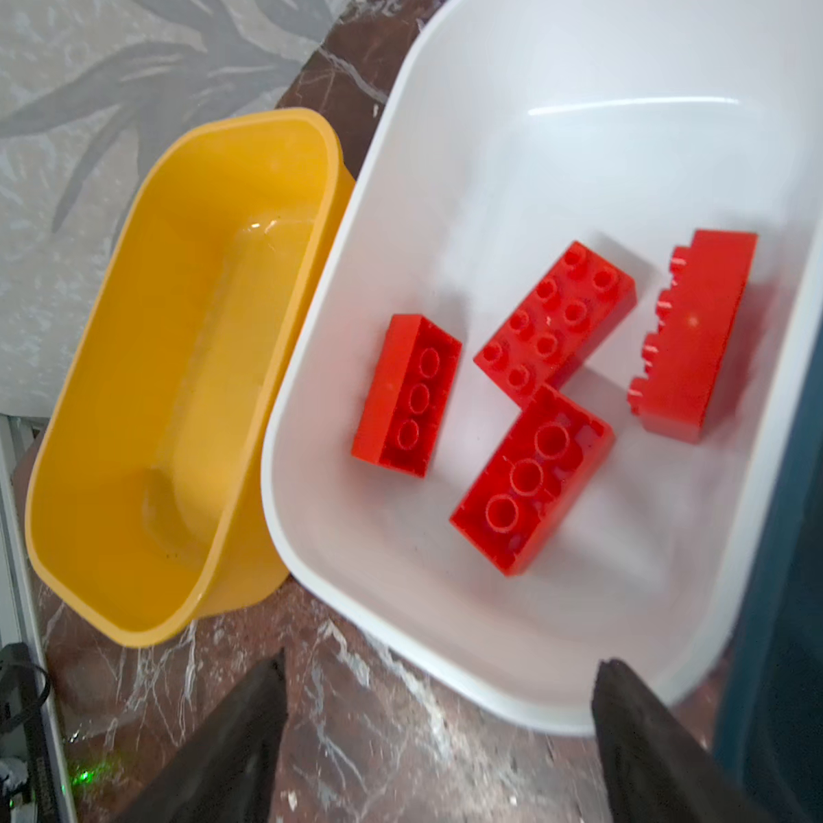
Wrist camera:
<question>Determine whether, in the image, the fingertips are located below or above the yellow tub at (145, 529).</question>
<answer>The fingertips appear below the yellow tub at (145, 529) in the image.</answer>
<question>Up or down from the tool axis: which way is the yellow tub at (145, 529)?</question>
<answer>The gripper should go down.</answer>
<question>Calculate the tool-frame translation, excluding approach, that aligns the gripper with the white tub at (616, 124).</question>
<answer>Go 8.8 cm right and 10.3 cm up.</answer>
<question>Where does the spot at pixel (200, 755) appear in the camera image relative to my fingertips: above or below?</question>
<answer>In the camera image, the spot at pixel (200, 755) is below the fingertips.</answer>
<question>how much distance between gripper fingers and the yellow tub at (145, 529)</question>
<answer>I'd put it at 26.8 cm.</answer>
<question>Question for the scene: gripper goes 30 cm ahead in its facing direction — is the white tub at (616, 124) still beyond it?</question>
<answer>nope</answer>
